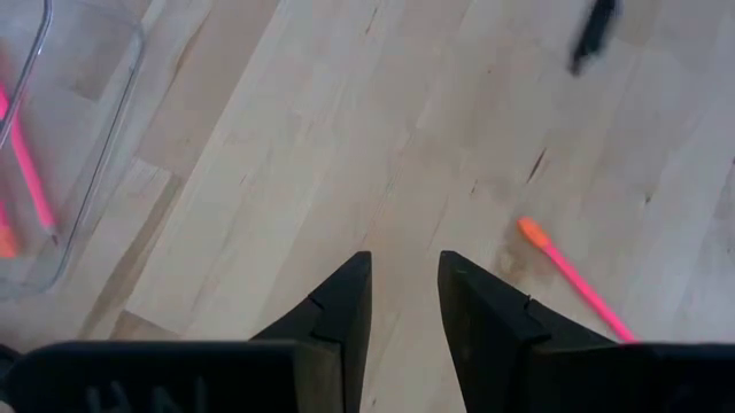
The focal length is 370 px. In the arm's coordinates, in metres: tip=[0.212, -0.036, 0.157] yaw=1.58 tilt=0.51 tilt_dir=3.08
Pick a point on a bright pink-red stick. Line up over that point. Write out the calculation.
Bright pink-red stick: pixel (532, 230)
Spot straight below the gripper: (376, 271)
Offset right in the image ~ 0.119 m
Offset up in the image ~ 0.030 m
Image right, in the arm's axes = (cos(yaw), sin(yaw)) = (cos(1.58), sin(1.58)) = (-0.009, 1.000)
Image up, in the arm's axes = (-sin(yaw), cos(yaw)) = (-1.000, -0.009)
Move = offset right * image right + offset up * image up = 0.119 * (-0.009, 1.000) + 0.030 * (-1.000, -0.009) = (-0.031, 0.119) m
Target = tip + move = (0.212, -0.036) + (-0.031, 0.119) = (0.181, 0.083) m
Length of the move = sqrt((-0.031)**2 + 0.119**2) = 0.123 m
Already lined up (within 0.02 m)? 0.123 >= 0.02, so no
